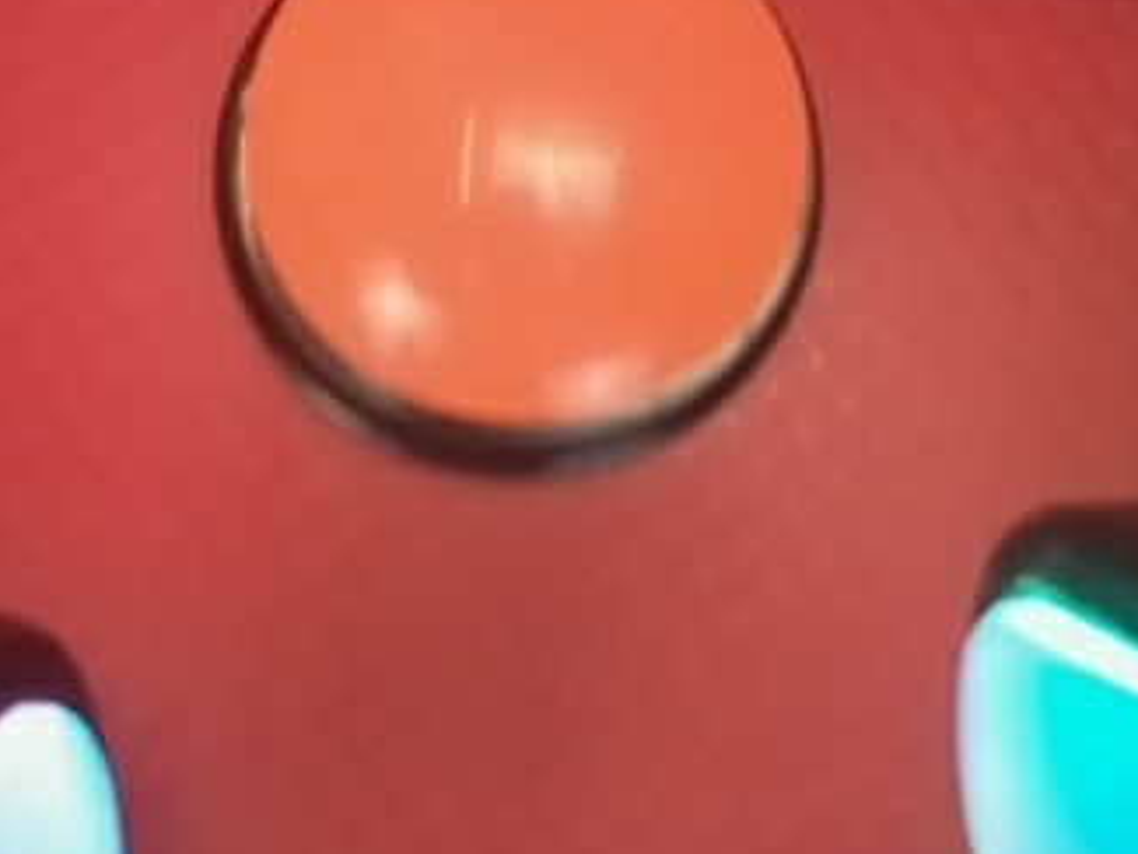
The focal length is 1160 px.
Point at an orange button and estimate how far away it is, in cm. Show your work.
Location: (526, 173)
Edges: (231, 208), (806, 121)
Size in pixels = sqrt((806 - 231)^2 + (208 - 121)^2) = 582 px
Physical size: about 7.2 cm
Distance = focal length * physical size / size in pixels = 1160 * 7.2 / 582 = 14.4 cm
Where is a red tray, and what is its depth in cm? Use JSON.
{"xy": [533, 785], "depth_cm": 16.8}
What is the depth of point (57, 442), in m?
0.169
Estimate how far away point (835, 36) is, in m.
0.180
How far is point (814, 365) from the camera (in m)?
0.174
